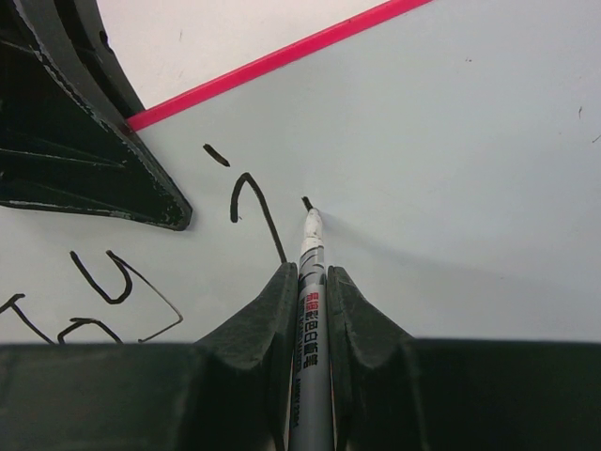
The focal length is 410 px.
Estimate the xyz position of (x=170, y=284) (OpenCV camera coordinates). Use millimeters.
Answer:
(-67, 30, 214)

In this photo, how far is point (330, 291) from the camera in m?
0.12

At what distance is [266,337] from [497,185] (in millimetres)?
160

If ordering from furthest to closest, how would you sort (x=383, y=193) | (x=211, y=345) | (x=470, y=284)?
1. (x=470, y=284)
2. (x=383, y=193)
3. (x=211, y=345)

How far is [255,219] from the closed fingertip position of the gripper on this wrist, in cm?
5.7

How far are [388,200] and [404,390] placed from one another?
0.17 meters

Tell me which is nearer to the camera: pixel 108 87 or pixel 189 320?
pixel 108 87

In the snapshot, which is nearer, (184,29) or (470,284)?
(470,284)

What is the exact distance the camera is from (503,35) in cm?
16.3

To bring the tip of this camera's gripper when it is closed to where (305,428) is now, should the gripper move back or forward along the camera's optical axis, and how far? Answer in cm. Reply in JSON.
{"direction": "back", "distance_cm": 6.5}

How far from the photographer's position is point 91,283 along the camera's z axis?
214 millimetres

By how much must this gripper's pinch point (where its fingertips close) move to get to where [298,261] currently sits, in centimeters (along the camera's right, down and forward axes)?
(-0.5, 0.0, 5.6)

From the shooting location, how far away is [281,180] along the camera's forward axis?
7.32 inches

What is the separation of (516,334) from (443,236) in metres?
0.09

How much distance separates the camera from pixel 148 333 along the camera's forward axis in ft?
0.75

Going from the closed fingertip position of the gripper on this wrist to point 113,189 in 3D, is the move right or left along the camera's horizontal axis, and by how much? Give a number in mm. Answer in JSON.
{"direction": "left", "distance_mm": 83}

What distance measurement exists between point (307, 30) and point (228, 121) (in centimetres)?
35.4

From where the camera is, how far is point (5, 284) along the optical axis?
214mm

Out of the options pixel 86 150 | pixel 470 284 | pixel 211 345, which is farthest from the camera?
pixel 470 284

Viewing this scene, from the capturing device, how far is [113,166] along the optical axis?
0.17 meters

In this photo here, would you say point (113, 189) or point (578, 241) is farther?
point (578, 241)

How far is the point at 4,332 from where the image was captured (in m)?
0.23

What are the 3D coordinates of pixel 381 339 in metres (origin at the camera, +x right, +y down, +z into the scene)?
(0.016, 0.022, 0.079)

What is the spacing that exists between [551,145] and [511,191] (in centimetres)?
2.8

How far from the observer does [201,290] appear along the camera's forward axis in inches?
8.53

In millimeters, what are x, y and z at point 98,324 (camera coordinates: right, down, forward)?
(-110, 54, 227)

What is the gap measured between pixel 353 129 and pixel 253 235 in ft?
0.23
